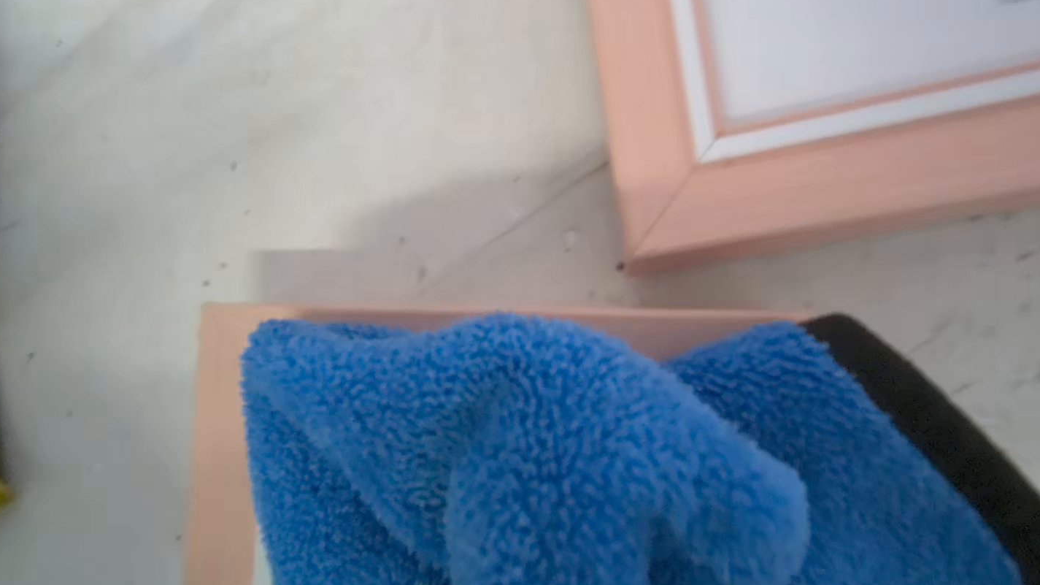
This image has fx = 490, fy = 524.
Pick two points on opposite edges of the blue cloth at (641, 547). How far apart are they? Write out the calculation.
Physical size ≈ 14.0 cm
Edges: (266, 547), (1000, 547)
Apparent size = 1000 − 266 = 734 px
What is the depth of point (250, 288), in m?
0.143
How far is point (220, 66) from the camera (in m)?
0.147
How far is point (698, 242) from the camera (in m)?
0.100
